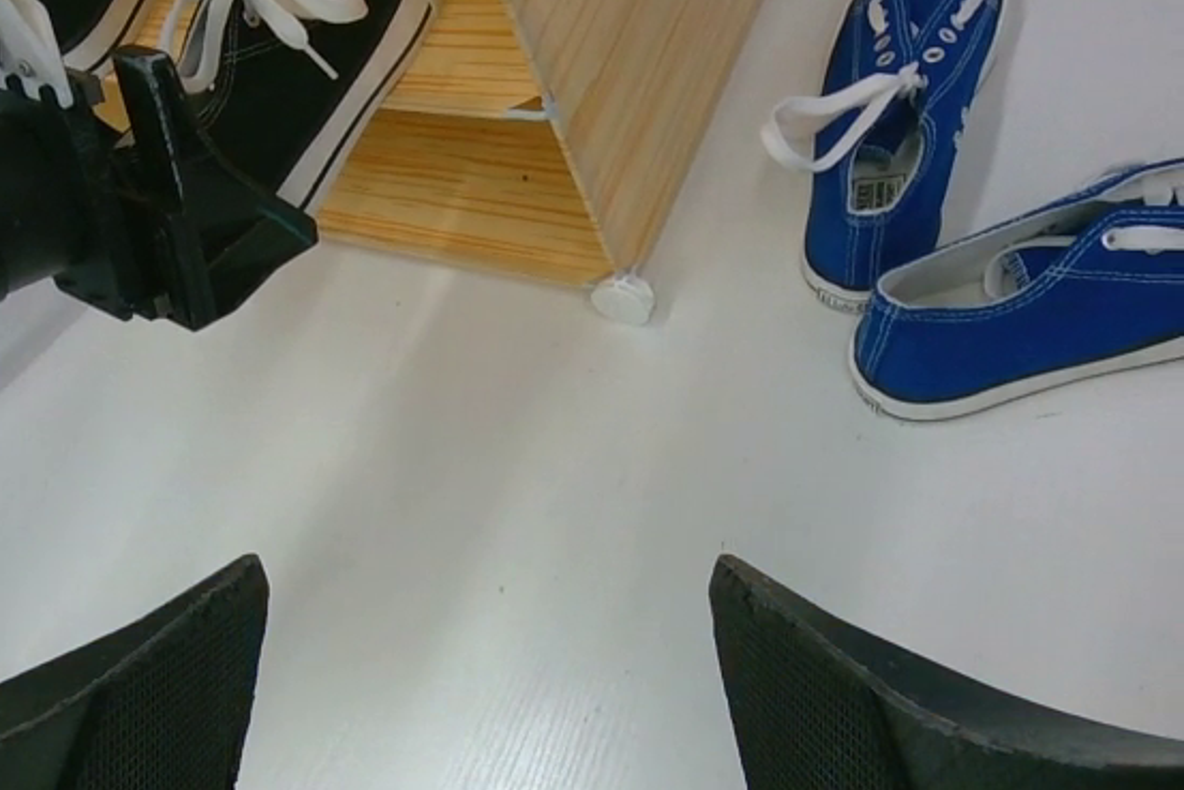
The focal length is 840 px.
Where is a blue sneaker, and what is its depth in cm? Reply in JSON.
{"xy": [1067, 294], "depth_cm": 36.5}
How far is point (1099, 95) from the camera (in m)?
0.45
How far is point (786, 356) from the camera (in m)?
0.46
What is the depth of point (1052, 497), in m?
0.38
